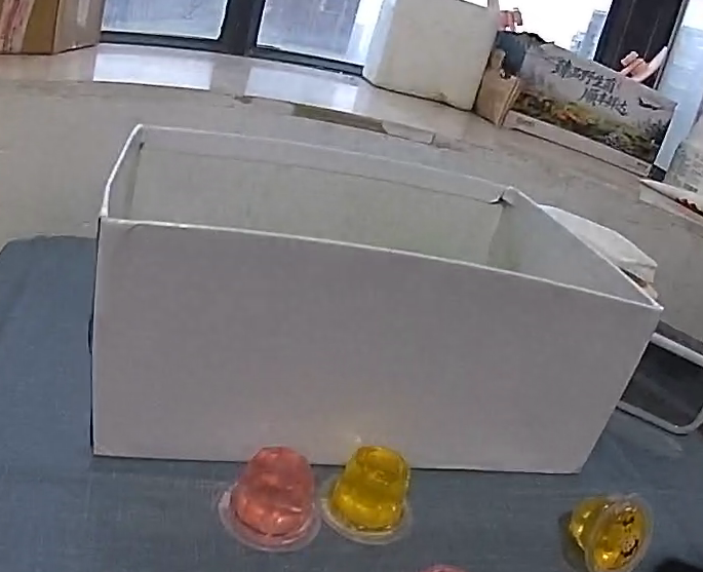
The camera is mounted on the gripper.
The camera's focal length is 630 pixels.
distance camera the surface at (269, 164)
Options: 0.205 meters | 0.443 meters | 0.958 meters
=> 0.443 meters
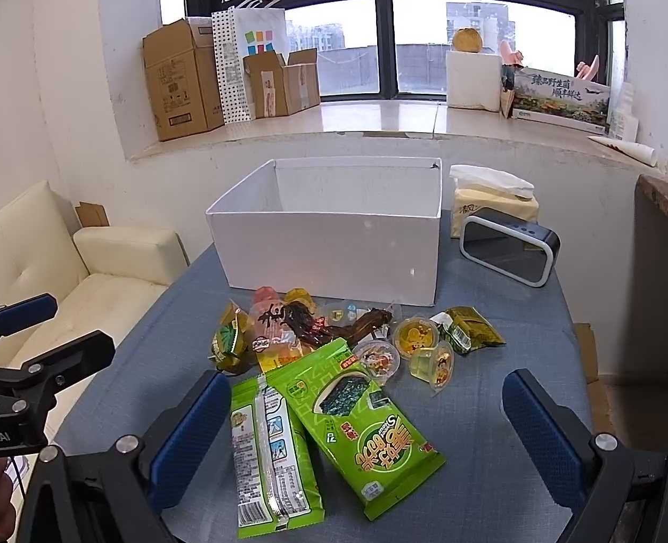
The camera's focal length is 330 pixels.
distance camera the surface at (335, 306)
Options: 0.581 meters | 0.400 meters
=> 0.400 meters
